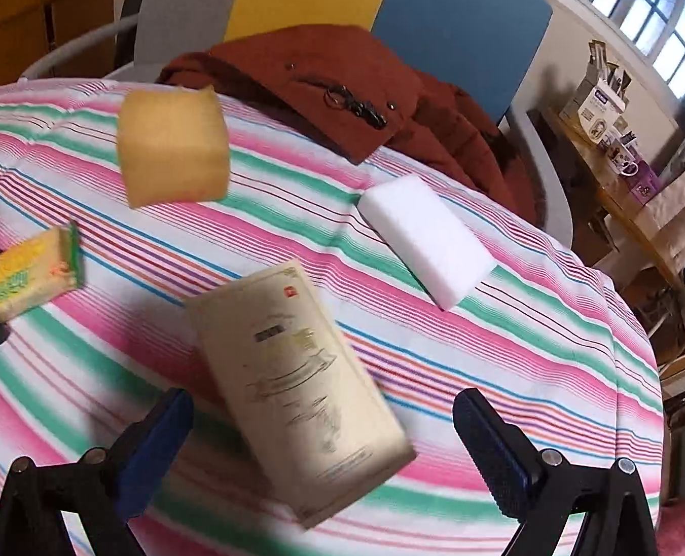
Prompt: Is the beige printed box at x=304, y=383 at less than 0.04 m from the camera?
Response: No

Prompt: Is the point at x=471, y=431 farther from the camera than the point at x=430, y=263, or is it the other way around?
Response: The point at x=430, y=263

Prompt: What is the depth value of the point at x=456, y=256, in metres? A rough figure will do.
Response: Approx. 0.20 m

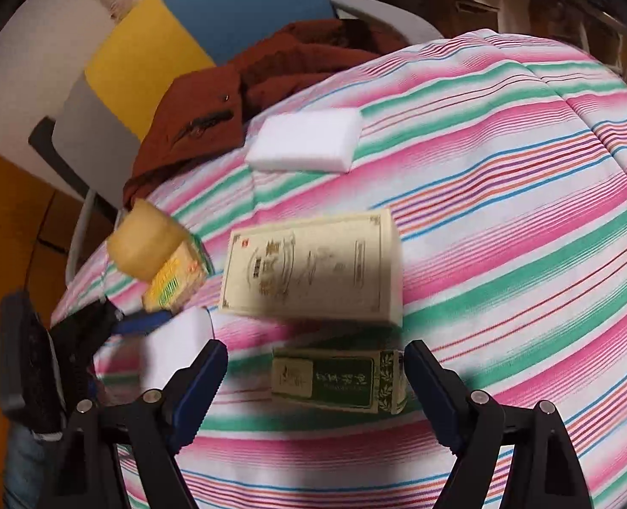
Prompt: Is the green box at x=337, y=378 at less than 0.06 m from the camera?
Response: No

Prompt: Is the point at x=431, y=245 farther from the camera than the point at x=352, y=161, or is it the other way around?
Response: The point at x=352, y=161

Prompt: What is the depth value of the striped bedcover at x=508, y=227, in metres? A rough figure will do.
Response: Approx. 0.13 m

